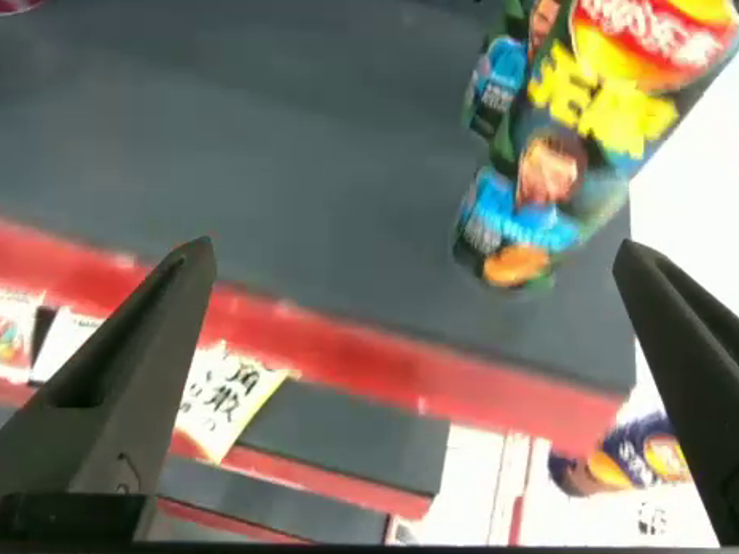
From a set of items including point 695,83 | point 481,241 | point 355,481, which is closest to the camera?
point 695,83

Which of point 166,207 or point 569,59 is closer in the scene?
point 569,59

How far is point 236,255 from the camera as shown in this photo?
10.75 inches

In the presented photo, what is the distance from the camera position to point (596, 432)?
0.279 meters

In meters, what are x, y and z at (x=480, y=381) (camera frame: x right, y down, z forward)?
(0.057, 0.054, 0.272)

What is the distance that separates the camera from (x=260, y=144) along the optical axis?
0.321 meters

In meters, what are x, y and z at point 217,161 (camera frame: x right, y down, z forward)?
(-0.089, -0.067, 0.307)

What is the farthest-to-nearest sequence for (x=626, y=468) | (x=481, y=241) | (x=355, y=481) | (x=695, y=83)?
(x=355, y=481), (x=626, y=468), (x=481, y=241), (x=695, y=83)

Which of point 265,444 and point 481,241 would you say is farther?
point 265,444

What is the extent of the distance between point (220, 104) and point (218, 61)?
0.043 m

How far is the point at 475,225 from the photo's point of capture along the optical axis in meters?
0.261

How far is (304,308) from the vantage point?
0.265 metres

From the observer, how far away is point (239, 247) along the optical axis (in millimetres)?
276

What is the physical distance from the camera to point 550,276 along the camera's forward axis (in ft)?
0.902

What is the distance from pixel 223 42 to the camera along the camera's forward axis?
368 millimetres

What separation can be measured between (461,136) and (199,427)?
1.491ft

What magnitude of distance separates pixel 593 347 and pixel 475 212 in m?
0.099

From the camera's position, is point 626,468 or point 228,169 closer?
point 228,169

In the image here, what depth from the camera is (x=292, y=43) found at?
38.0 cm

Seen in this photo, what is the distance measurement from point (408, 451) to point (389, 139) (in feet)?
1.448

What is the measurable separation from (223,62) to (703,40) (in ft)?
0.963

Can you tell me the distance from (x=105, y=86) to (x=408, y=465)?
1.709ft

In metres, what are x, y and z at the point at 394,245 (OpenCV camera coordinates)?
(0.014, -0.017, 0.294)
